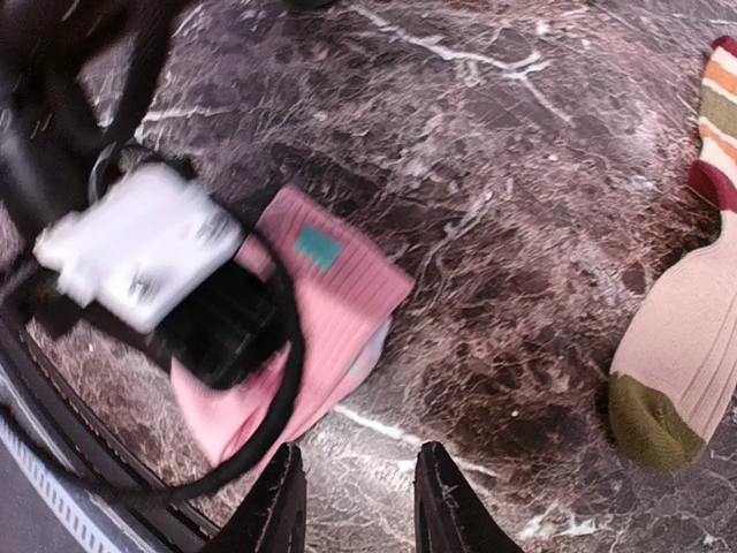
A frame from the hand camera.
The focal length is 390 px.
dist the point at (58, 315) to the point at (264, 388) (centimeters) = 8.9
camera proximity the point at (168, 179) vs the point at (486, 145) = point at (168, 179)
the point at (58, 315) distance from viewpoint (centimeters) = 11.1
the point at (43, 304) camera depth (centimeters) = 10.7
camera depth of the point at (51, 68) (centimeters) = 9.2
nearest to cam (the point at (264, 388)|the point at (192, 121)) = point at (264, 388)
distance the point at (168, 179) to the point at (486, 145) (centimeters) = 16.4
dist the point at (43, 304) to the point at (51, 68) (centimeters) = 8.1
